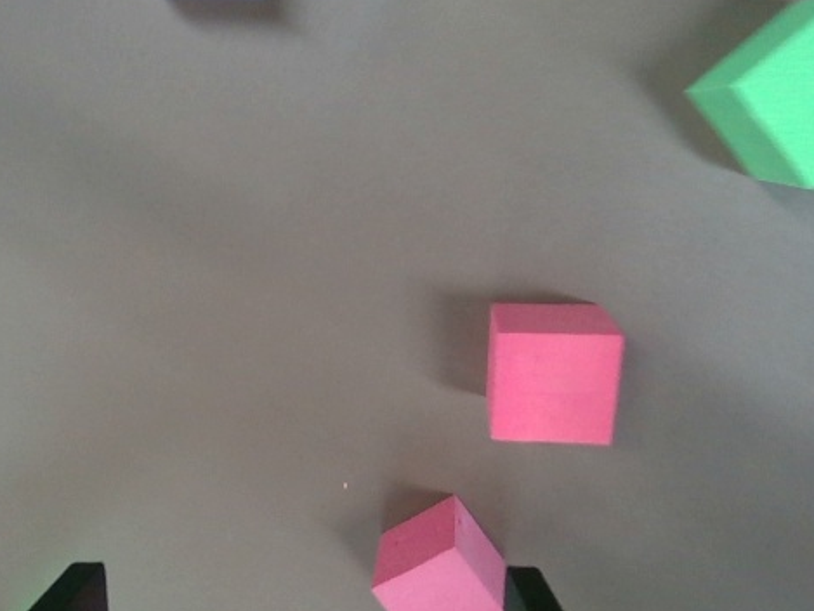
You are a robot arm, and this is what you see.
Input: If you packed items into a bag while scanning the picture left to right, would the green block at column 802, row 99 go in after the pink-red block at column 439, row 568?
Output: yes
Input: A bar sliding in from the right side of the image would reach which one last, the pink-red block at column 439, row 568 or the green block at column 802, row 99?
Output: the pink-red block
